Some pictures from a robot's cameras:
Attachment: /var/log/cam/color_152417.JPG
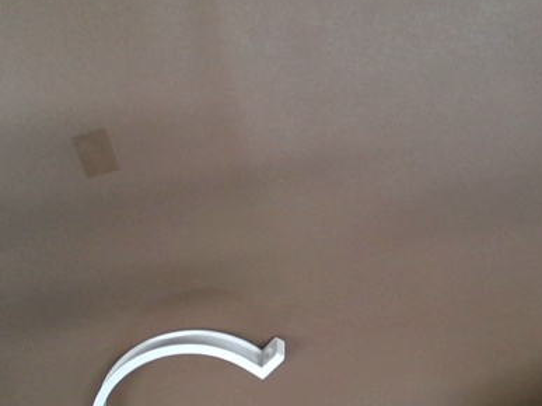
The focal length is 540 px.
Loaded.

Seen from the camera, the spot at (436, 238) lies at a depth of 39.9 centimeters.
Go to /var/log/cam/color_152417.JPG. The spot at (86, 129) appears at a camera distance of 36.2 centimeters.
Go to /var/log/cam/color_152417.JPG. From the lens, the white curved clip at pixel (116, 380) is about 38.8 centimeters away.
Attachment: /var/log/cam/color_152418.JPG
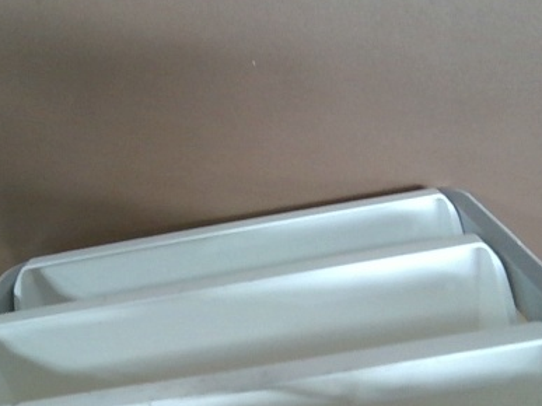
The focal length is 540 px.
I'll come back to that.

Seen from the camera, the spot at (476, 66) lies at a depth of 30.3 centimeters.
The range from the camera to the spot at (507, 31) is 29.7 centimeters.
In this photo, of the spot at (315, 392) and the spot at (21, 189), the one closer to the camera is the spot at (315, 392).
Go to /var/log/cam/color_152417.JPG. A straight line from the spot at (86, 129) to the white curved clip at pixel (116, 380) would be 18.2 centimeters long.
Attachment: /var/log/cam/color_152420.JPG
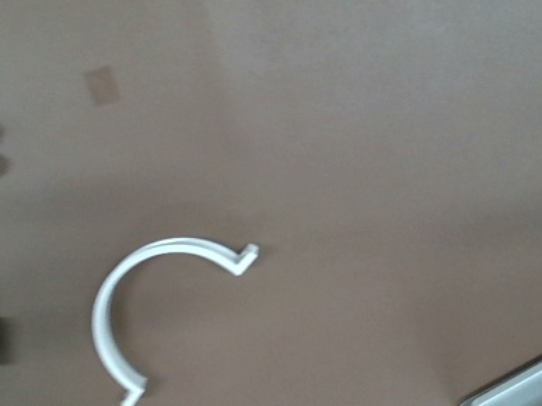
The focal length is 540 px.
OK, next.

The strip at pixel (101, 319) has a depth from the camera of 48.4 centimeters.
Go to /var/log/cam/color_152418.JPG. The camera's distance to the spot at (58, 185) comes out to 31.6 centimeters.
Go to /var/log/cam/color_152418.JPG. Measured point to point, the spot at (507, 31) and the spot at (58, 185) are 26.1 centimeters apart.
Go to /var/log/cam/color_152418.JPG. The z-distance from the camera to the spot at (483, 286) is 24.3 centimeters.
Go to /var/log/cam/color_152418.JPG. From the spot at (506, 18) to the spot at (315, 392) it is 22.1 centimeters.
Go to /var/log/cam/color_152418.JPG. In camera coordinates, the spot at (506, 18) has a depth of 29.4 centimeters.
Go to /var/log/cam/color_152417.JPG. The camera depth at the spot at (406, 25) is 36.4 centimeters.
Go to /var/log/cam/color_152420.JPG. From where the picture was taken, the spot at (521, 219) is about 51.1 centimeters away.
